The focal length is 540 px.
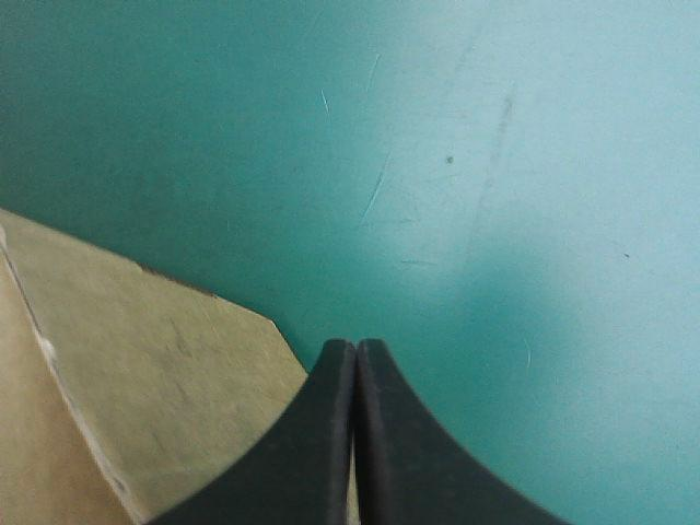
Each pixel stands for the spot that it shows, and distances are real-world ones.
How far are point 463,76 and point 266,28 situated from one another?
0.113m

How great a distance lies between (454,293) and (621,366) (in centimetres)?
8.0

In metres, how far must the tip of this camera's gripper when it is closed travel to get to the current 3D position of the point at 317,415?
0.037

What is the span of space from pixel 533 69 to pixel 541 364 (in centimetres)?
14.0

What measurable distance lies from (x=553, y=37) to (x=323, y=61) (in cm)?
11.5

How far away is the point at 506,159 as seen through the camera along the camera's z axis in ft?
0.857

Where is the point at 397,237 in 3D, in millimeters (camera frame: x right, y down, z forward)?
(25, 0, 276)

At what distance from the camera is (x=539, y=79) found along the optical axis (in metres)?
0.258

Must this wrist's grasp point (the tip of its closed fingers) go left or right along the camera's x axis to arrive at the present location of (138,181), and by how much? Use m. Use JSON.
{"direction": "left", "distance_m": 0.126}

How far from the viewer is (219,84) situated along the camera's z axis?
1.009 ft

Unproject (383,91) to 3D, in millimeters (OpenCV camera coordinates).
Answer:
(18, -76, 280)

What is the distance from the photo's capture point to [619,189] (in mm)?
247

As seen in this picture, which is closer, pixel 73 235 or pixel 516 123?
pixel 516 123

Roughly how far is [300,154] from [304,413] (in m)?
0.220

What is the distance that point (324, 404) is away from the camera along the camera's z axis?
0.294 ft

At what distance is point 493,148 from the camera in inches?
10.36

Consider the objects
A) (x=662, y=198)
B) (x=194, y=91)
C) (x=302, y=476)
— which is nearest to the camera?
(x=302, y=476)

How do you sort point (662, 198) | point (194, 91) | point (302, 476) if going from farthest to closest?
1. point (194, 91)
2. point (662, 198)
3. point (302, 476)

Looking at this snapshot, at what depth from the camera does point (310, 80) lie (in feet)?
0.958

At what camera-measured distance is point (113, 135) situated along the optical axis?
32.7 cm

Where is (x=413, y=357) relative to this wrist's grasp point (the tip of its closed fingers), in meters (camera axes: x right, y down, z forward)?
(0.032, 0.028, 0.151)

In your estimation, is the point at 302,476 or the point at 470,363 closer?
the point at 302,476

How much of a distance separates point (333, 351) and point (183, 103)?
24.5 centimetres

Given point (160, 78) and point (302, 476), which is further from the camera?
point (160, 78)

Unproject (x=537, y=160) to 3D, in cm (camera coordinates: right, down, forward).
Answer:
(8.9, -3.6, 25.7)

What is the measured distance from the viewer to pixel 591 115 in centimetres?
25.1

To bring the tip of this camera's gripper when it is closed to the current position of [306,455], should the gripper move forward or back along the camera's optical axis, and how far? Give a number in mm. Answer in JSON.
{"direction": "back", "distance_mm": 48}
